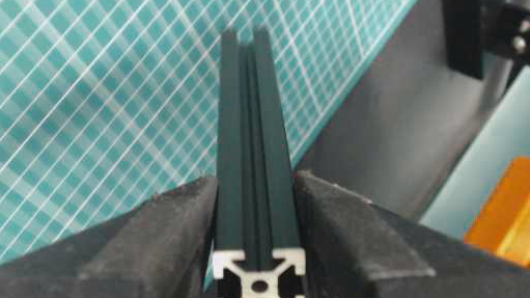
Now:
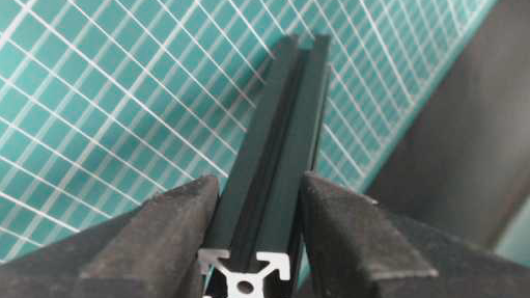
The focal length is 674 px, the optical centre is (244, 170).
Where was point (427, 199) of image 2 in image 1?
hidden
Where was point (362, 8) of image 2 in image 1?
[282, 23]
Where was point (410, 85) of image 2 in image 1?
[319, 97]
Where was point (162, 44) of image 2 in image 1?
[118, 30]
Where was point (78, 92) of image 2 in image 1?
[47, 63]
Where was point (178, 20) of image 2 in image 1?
[133, 11]
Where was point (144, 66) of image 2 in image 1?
[102, 48]
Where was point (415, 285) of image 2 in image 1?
on the gripper
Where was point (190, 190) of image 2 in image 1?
on the gripper
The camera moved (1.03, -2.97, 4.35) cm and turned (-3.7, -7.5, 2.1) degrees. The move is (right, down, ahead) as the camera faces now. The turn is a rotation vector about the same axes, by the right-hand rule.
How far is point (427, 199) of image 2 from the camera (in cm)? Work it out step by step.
Same point in image 1: hidden, so can't triangulate
Depth by eye ≈ 46.6 cm
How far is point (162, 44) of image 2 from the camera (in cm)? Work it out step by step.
Same point in image 1: (118, 30)
Lens distortion: small
Corrected for the turn = (118, 30) rotated by (3.7, 7.5, -2.1) degrees = (201, -10)
Shift in y = -10 − 44 = -54 px
Pixels from centre = -10 − 170 = -180 px
Depth = (focal length × move down − pixels from centre × move ahead) / shift = (674 × (-2.97) − (-180) × 4.35) / (-54) = (-2001.78 − (-783)) / (-54) = -1218.78 / (-54) = 22.6 cm
